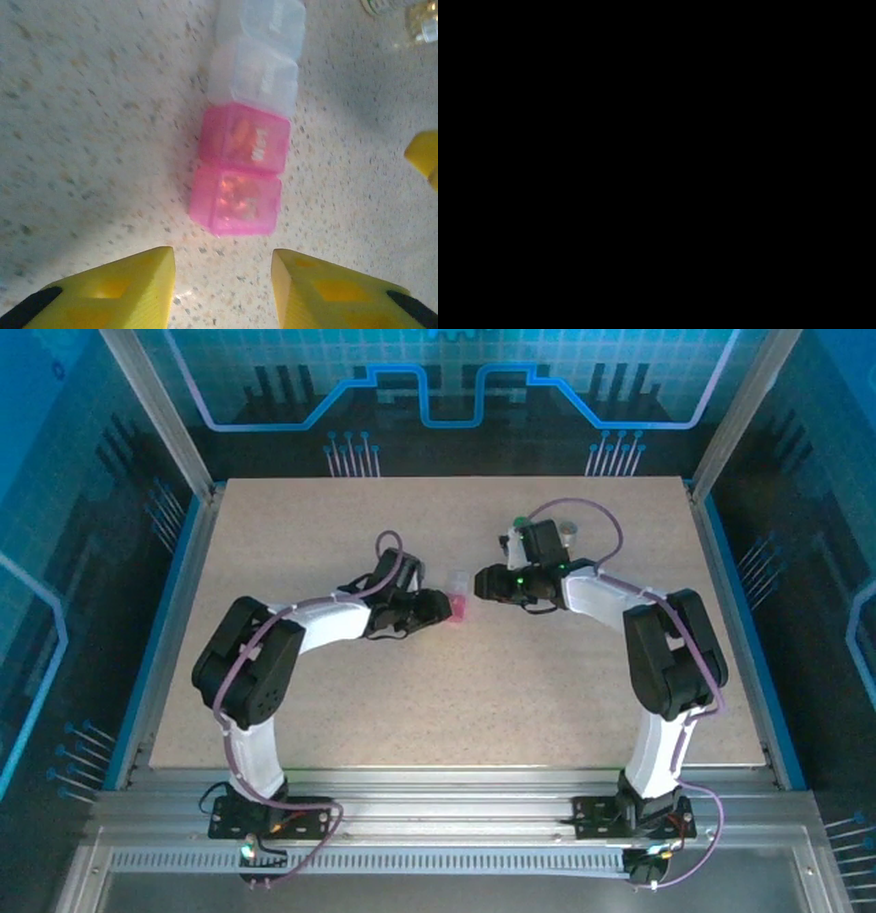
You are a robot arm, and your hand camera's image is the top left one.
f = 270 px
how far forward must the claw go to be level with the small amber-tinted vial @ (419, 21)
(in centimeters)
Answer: The small amber-tinted vial @ (419, 21): 21.1 cm.
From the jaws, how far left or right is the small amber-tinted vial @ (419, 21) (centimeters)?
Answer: For the small amber-tinted vial @ (419, 21): 17.8 cm to the right.
